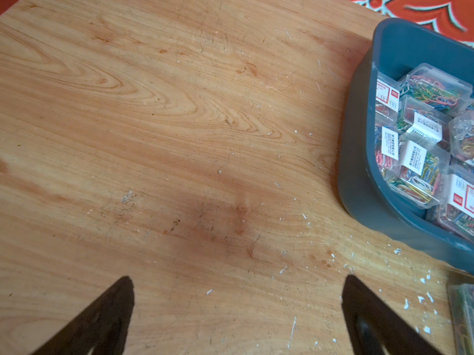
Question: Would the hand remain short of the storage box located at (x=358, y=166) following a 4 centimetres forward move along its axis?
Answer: Yep

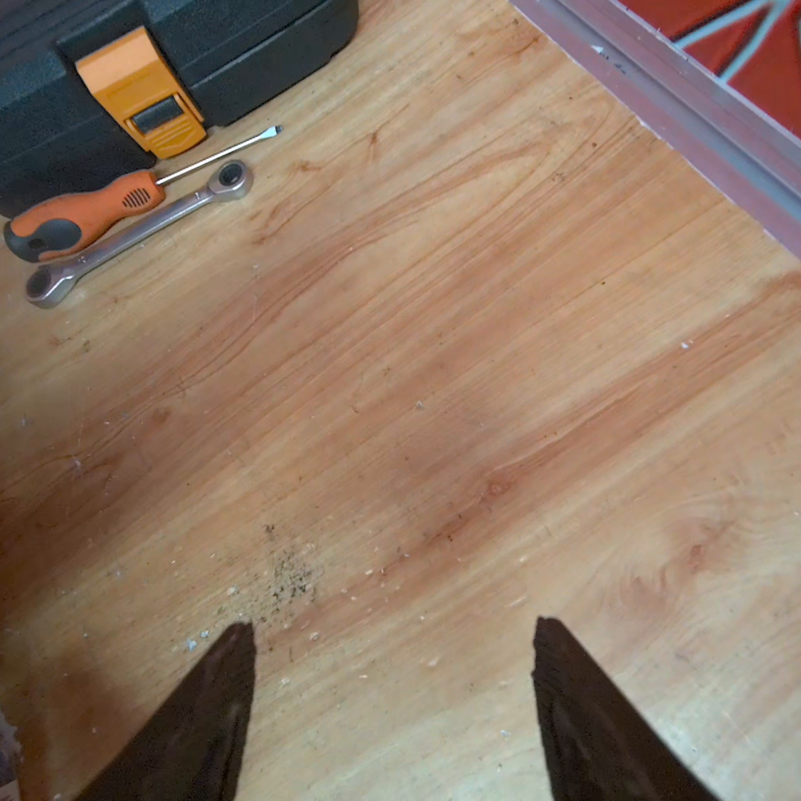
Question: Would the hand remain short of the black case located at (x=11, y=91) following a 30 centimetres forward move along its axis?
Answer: Nope

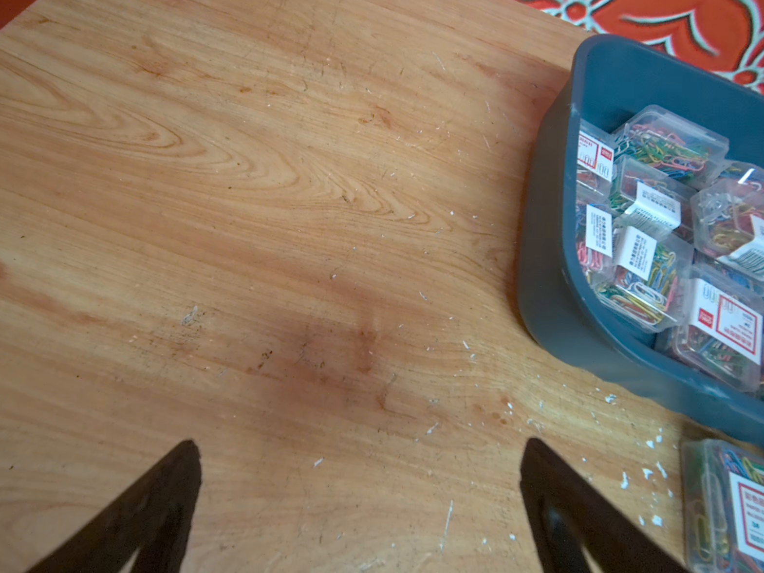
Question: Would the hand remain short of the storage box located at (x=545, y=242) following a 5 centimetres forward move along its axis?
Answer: Yep

